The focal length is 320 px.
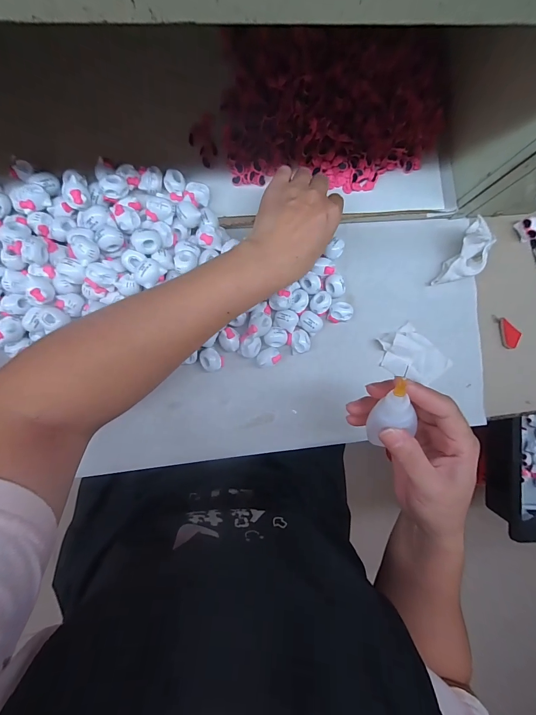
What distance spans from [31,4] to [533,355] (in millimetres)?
504

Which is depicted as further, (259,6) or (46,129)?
(46,129)

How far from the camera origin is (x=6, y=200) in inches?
11.89

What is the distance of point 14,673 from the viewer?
0.161m

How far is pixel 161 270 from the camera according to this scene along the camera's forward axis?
0.291m

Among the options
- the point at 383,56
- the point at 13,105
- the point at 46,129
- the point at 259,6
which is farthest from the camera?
the point at 46,129

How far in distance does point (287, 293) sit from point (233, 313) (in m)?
0.095

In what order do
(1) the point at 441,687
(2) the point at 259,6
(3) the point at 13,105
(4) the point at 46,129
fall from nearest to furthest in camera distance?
(2) the point at 259,6 → (1) the point at 441,687 → (3) the point at 13,105 → (4) the point at 46,129

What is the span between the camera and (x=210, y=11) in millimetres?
137

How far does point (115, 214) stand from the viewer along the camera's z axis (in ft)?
0.966

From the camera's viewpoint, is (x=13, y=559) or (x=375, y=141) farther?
(x=375, y=141)

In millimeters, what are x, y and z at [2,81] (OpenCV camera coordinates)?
(-312, -324, 380)

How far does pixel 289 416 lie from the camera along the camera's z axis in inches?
14.07

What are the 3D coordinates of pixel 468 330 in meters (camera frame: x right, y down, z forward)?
(0.233, -0.031, 0.377)

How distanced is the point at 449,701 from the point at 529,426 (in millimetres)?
585

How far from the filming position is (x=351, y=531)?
515 millimetres

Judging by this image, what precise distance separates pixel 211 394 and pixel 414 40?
0.416 m

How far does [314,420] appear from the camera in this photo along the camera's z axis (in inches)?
14.14

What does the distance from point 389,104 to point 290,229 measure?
208mm

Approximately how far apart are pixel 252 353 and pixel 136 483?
228 mm

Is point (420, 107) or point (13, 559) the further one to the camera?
point (420, 107)

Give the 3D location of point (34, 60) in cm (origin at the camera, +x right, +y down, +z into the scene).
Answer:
(-29.4, -37.4, 40.7)

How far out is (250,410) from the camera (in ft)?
1.154
